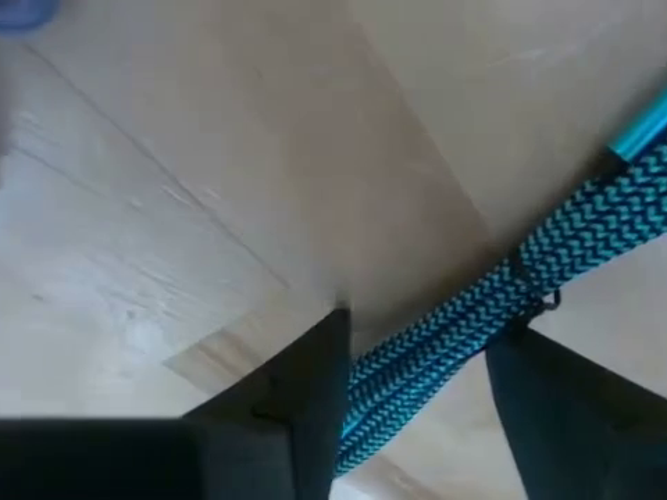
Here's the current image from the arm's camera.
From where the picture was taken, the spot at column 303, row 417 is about 6.4 cm away.
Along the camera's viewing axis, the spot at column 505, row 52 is 6.4 cm out.
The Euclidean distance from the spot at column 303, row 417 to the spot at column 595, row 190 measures 6.0 cm.
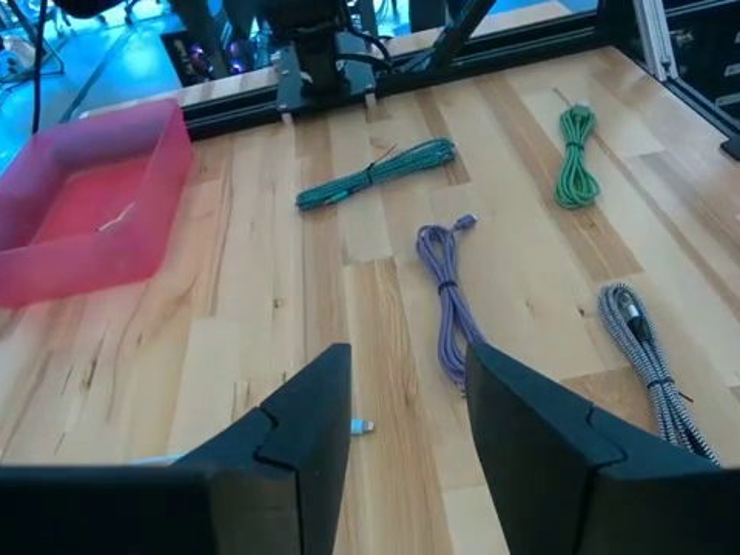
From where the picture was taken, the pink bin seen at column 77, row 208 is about 59.0 cm away.
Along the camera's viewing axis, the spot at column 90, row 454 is 34.5 cm out.
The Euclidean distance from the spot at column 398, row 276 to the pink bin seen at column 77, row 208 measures 42.1 cm.
